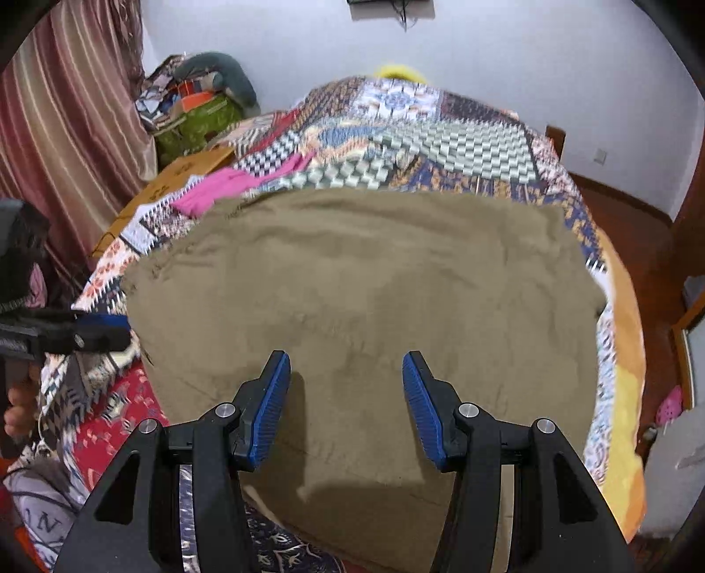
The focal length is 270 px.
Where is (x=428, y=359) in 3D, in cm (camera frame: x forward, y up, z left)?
(14.7, -3.8, -4.8)

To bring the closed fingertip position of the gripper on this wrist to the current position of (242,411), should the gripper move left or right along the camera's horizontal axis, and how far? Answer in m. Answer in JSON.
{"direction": "left", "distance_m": 0.035}

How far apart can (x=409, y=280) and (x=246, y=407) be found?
13.2 centimetres

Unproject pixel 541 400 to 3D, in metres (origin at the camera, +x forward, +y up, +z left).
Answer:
(0.123, -0.066, -0.118)

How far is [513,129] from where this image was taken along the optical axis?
15.10 inches

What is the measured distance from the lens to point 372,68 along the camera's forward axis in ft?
3.517

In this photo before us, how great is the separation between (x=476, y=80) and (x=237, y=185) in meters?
1.330

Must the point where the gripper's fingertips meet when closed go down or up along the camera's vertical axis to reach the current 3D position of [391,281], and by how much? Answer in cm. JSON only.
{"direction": "up", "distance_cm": 4.3}

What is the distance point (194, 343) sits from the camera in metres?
0.151

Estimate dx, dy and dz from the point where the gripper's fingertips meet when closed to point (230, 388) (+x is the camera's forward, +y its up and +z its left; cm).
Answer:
(0.6, -1.7, 6.5)

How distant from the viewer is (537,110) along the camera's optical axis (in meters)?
0.925

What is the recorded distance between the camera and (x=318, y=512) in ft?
0.324

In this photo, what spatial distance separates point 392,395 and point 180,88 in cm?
190.9

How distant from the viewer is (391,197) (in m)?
0.253

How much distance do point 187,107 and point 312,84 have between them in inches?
28.54

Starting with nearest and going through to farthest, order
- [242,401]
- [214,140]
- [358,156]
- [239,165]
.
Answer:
[242,401]
[358,156]
[239,165]
[214,140]

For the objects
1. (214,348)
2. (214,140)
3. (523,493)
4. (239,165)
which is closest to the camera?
(523,493)

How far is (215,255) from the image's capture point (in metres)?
0.197

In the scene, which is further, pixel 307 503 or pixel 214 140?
pixel 214 140

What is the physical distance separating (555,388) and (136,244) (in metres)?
0.583

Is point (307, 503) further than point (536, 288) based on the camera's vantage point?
No

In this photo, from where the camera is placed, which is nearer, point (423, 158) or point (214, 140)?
point (423, 158)

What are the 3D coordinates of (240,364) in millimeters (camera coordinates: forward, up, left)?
(145, -42, 60)

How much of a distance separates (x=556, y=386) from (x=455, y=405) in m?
0.107

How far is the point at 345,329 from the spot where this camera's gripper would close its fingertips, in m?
0.032

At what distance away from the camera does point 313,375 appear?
0.144 meters

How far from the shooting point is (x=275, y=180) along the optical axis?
321 millimetres
